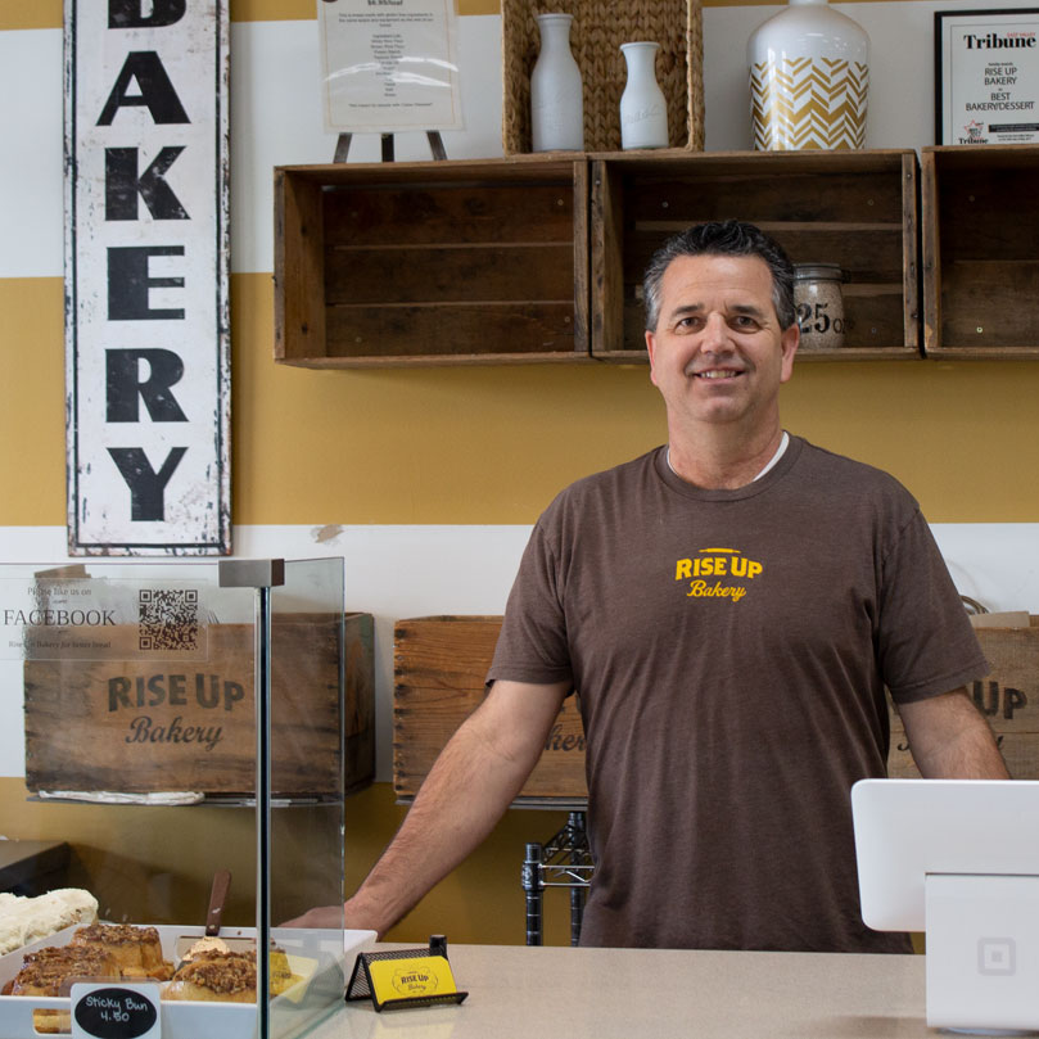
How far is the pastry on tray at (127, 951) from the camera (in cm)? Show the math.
Opposite edges: (71, 945), (167, 961)
True size ≈ 8.3 cm
Apparent size = sqrt((167 - 71)^2 + (961 - 945)^2) = 97 px
Focal length ≈ 1520 px
Depth = focal length * true size / apparent size = 1520 * 8.3 / 97 = 130.1 cm
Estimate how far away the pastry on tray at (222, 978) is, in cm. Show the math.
Opposite edges: (168, 981), (298, 980)
True size ≈ 10.7 cm
Apparent size = sqrt((298 - 168)^2 + (981 - 980)^2) = 130 px
Depth = focal length * true size / apparent size = 1520 * 10.7 / 130 = 125.1 cm
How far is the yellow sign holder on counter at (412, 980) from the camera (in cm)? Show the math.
Opposite edges: (347, 1002), (462, 991)
True size ≈ 11.2 cm
Apparent size = sqrt((462 - 347)^2 + (1002 - 991)^2) = 116 px
Depth = focal length * true size / apparent size = 1520 * 11.2 / 116 = 146.8 cm
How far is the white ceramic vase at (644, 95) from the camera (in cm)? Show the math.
Opposite edges: (639, 41), (645, 148)
True size ≈ 19.8 cm
Apparent size = sqrt((645 - 639)^2 + (148 - 41)^2) = 107 px
Depth = focal length * true size / apparent size = 1520 * 19.8 / 107 = 281.3 cm
